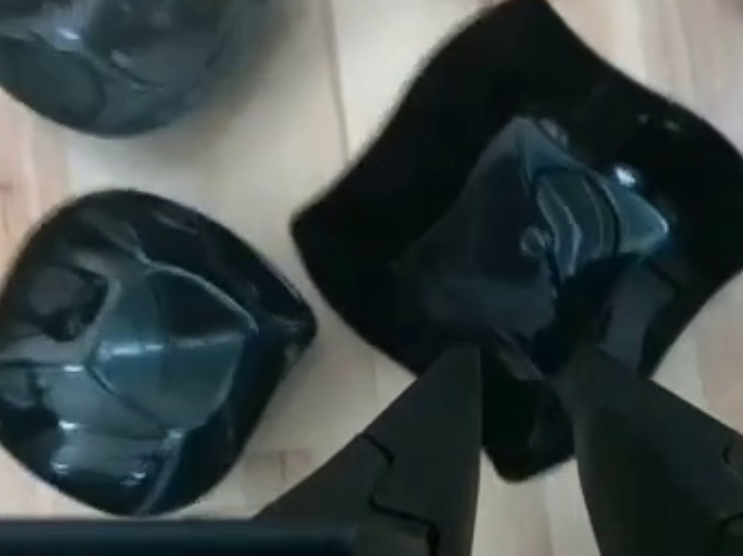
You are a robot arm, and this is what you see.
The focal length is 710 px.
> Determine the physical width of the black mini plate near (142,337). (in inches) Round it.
3 in
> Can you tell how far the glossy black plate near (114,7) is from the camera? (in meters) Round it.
0.20 m
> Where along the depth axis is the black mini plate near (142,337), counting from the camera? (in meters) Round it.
0.20 m
